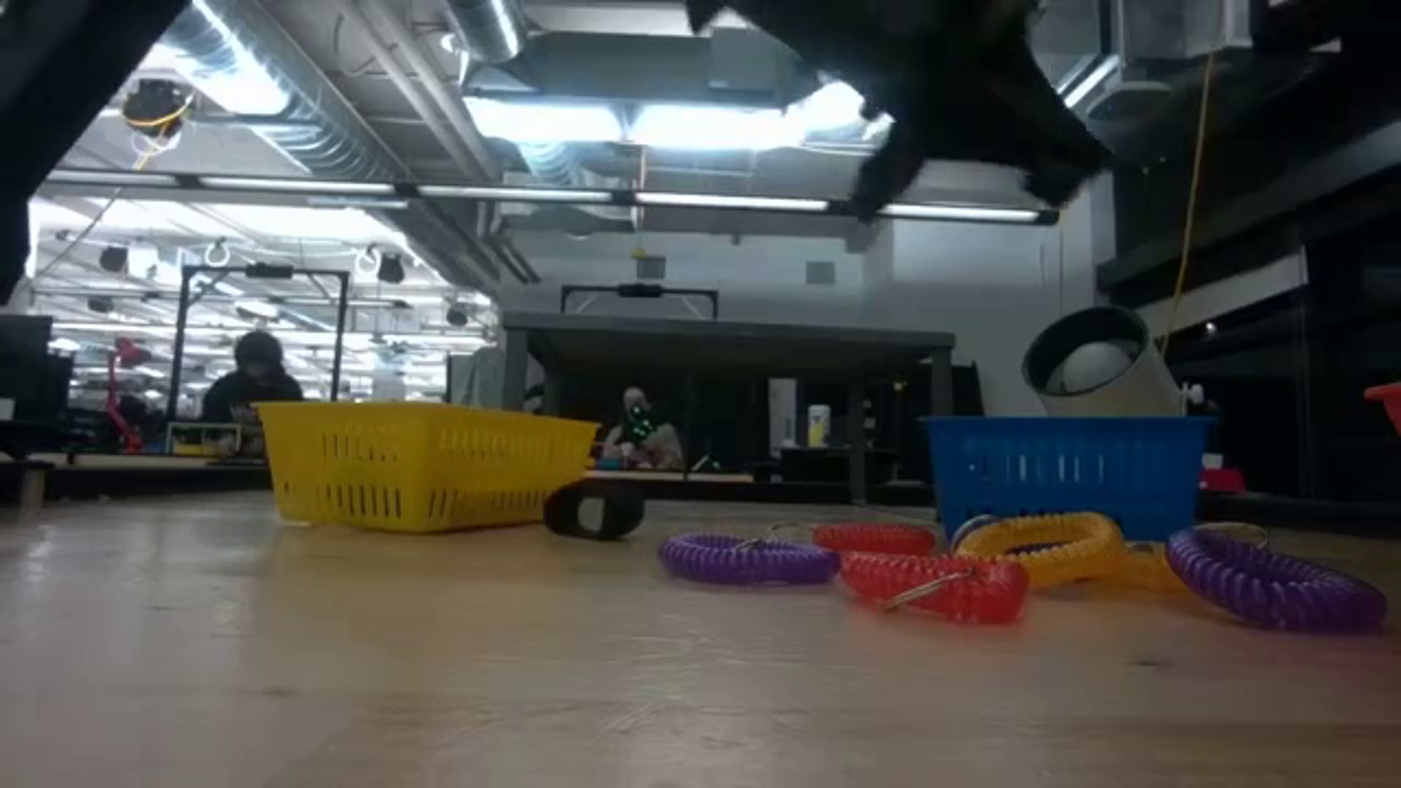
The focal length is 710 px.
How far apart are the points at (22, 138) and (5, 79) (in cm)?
2.9
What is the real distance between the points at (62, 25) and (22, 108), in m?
0.047
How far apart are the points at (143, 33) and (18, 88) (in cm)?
6.7
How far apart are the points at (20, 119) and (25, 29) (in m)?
0.044
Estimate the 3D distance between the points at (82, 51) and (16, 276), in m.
0.130
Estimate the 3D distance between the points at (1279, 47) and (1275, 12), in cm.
1.7
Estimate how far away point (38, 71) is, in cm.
36.2
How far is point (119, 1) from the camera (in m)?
0.374
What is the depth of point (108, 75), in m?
0.391
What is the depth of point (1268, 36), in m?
0.363
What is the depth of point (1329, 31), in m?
0.353
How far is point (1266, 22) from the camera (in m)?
0.360
